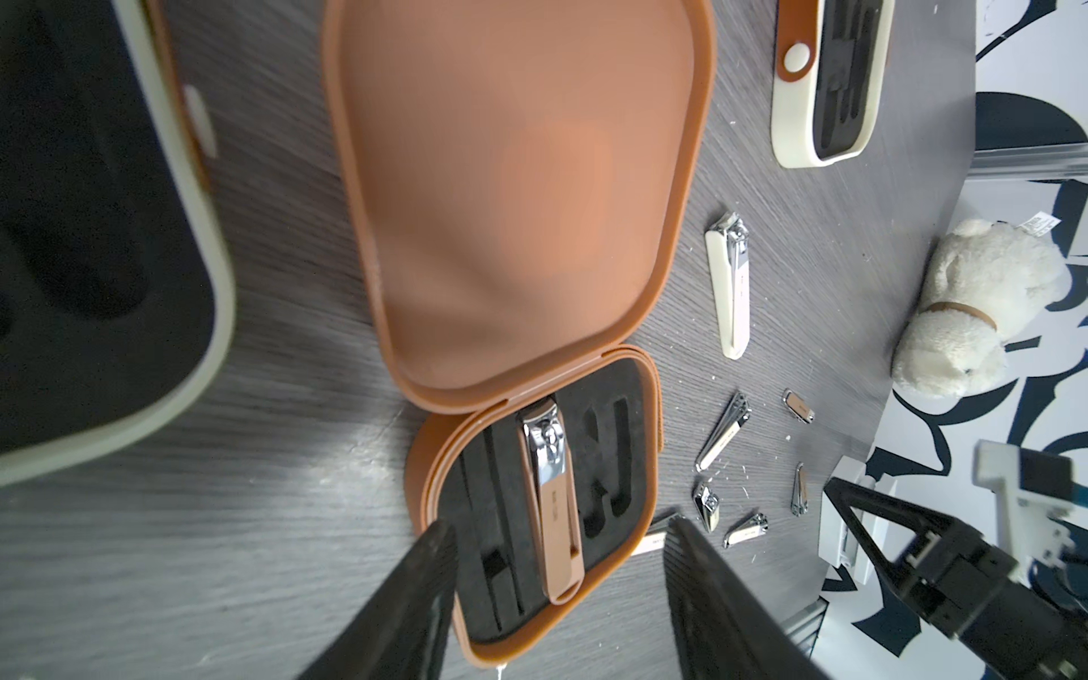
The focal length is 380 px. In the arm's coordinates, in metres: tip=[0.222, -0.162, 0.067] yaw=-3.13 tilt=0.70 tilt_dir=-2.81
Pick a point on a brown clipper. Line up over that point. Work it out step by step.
Brown clipper: at (545, 466)
Going straight down, the gripper lands at: (480, 471)
Error right in the picture ≈ 0.023 m
Error up in the picture ≈ -0.005 m
Picture right, in the arm's axes = (cos(yaw), sin(yaw)) = (cos(-3.13), sin(-3.13)) = (-1.000, -0.012)
Picture up, in the arm's axes = (-sin(yaw), cos(yaw)) = (0.012, -1.000)
Move = error right * picture right + error up * picture up = 0.023 * (-1.000, -0.012) + (-0.005) * (0.012, -1.000) = (-0.023, 0.005) m
Goal = tip + move = (0.222, -0.162) + (-0.023, 0.005) = (0.199, -0.157) m
Length of the move = sqrt((-0.023)^2 + 0.005^2) = 0.024 m
Already lined up (within 0.02 m)? 0.024 >= 0.02, so no
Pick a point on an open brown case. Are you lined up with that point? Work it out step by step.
Open brown case: at (519, 206)
Going straight down, the gripper lands at: (480, 471)
Error right in the picture ≈ 0.007 m
Error up in the picture ≈ 0.077 m
Picture right, in the arm's axes = (cos(yaw), sin(yaw)) = (cos(-3.13), sin(-3.13)) = (-1.000, -0.012)
Picture up, in the arm's axes = (-sin(yaw), cos(yaw)) = (0.012, -1.000)
Move = error right * picture right + error up * picture up = 0.007 * (-1.000, -0.012) + 0.077 * (0.012, -1.000) = (-0.006, -0.077) m
Goal = tip + move = (0.222, -0.162) + (-0.006, -0.077) = (0.216, -0.239) m
Length of the move = sqrt((-0.006)^2 + (-0.077)^2) = 0.077 m
Lined up (within 0.02 m)? 0.077 >= 0.02, so no
